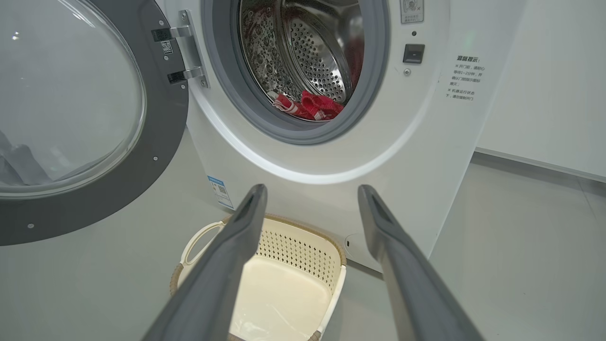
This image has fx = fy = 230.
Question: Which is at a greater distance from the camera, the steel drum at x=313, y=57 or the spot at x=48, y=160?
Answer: The steel drum at x=313, y=57

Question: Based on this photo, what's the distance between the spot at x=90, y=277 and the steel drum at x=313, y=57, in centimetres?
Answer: About 82.3 cm

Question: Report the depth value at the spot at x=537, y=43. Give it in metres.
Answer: About 0.563 m

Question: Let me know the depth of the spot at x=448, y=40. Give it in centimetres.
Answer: About 23.3 cm

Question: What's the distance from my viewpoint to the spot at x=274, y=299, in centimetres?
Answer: About 48.7 cm

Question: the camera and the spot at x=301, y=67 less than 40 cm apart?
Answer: No

